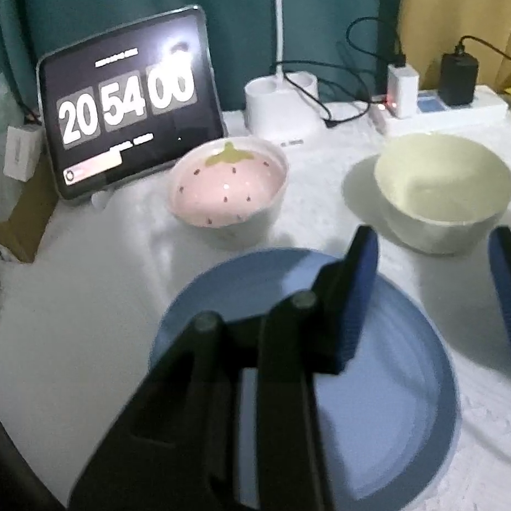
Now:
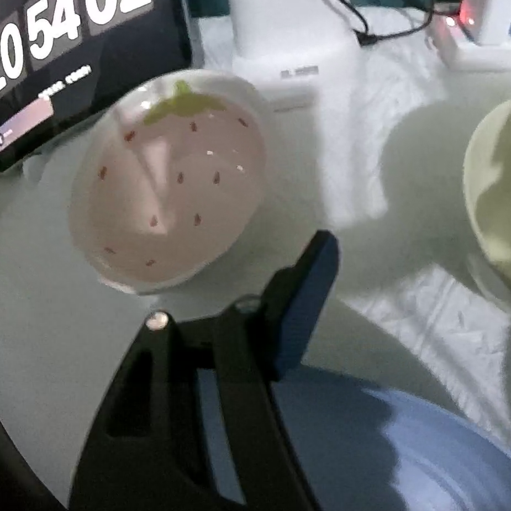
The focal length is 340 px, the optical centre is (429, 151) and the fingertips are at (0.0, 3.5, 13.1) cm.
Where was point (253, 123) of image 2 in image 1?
[273, 164]
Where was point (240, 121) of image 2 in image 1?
[265, 164]
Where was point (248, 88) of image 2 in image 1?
[270, 145]
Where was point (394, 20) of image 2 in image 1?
[347, 110]
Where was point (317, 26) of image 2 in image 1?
[301, 116]
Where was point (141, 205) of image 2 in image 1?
[202, 212]
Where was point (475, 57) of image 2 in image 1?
[399, 127]
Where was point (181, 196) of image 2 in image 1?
[226, 209]
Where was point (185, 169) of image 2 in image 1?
[228, 194]
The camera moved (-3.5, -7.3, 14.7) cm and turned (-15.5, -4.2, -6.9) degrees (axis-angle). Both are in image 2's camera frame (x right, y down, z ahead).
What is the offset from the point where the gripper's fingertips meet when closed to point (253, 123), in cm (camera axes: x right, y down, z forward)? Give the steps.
In image 1: (273, 164)
Lens distortion: large, but it mostly cancels out here
Without the rotation = (273, 164) rotated by (15.5, 4.2, 6.9) degrees = (303, 54)
Disparity in y = 54 - 123 = -69 px
Pixels from centre = 54 - 151 = -97 px
Depth = (focal length * move down - pixels from centre * move ahead) / disparity = (340 * (-7.3) - (-97) * 14.7) / (-69) = (-2482 - (-1425.9)) / (-69) = -1056.1 / (-69) = 15.3 cm
Right of the camera ~ -8.9 cm
Down from the camera ~ -1.4 cm
From the fingertips = (right, down, depth) - fingertips = (-8.9, -1.4, 15.3) - (0.0, 3.5, 13.1) = (-8.9, -4.9, 2.2) cm
Is that point where the fingertips would close? no
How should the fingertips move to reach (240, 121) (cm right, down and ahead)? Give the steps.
In image 1: (265, 164)
Lens distortion: large, but it mostly cancels out here
Without the rotation = (265, 164) rotated by (15.5, 4.2, 6.9) degrees = (295, 53)
Disparity in y = 53 - 121 = -68 px
Pixels from centre = 53 - 151 = -98 px
Depth = (focal length * move down - pixels from centre * move ahead) / disparity = (340 * (-7.3) - (-98) * 14.7) / (-68) = (-2482 - (-1440.6)) / (-68) = -1041.4 / (-68) = 15.3 cm
Right of the camera ~ -9.6 cm
Down from the camera ~ -1.5 cm
From the fingertips = (right, down, depth) - fingertips = (-9.6, -1.5, 15.3) - (0.0, 3.5, 13.1) = (-9.6, -5.0, 2.2) cm
Is that point where the fingertips would close? no
